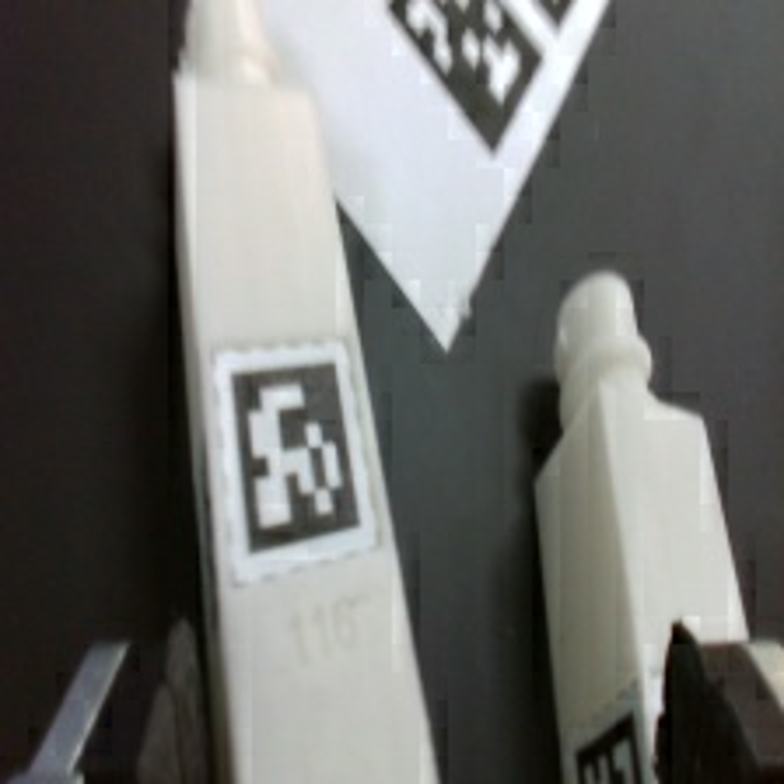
the black-and-white tag at pixel column 295, row 470 depth value (m): 0.097
width across the black-and-white tag at pixel column 295, row 470 (m): 0.024
